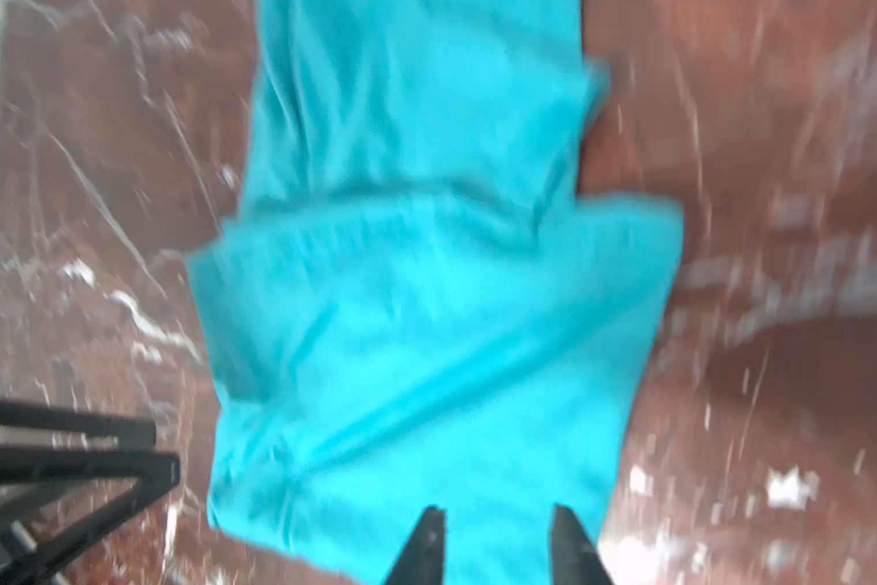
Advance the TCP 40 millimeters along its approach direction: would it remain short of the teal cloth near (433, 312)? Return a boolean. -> true
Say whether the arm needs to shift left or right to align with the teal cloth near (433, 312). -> left
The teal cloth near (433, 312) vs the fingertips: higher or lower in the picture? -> higher
